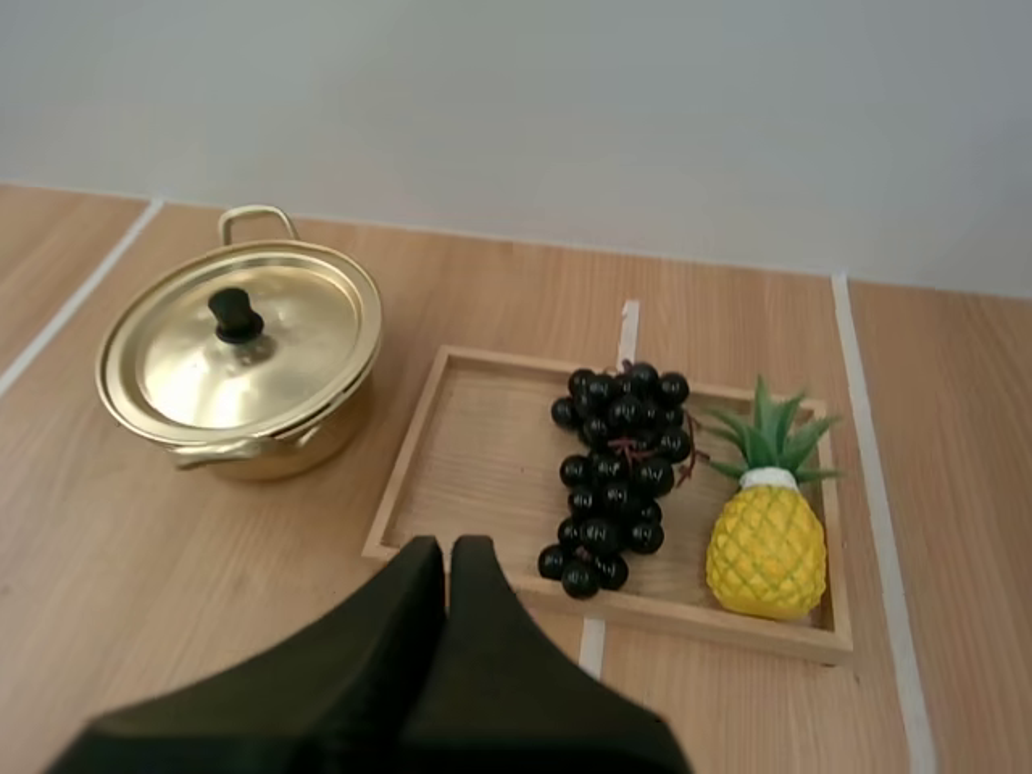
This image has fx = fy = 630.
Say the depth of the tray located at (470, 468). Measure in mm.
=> roughly 400mm
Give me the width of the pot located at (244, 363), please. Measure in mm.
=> roughly 166mm
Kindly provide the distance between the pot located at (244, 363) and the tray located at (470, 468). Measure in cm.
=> roughly 15cm
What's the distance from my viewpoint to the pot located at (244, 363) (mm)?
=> roughly 367mm
